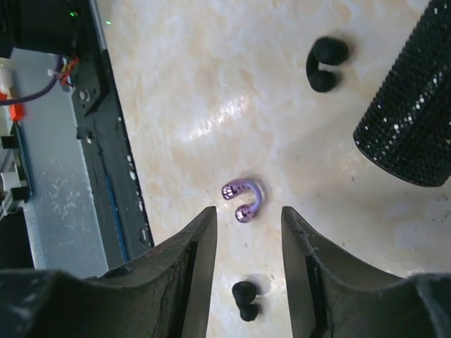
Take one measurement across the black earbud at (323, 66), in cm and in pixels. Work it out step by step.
Actual span ≈ 2.5 cm
Edges: (314, 89), (335, 39)
Span in the image = √((335 − 314)² + (89 − 39)²) = 54 px
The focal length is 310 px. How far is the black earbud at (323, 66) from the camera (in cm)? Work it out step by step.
Distance from the camera = focal length × actual span ÷ span in the image = 310 × 2.5 ÷ 54 = 14.4 cm
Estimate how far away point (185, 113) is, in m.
0.247
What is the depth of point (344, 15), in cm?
14.9
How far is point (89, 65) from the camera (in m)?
0.343
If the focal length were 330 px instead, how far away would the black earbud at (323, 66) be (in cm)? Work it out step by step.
Distance from the camera = focal length × actual span ÷ span in the image = 330 × 2.5 ÷ 54 = 15.3 cm
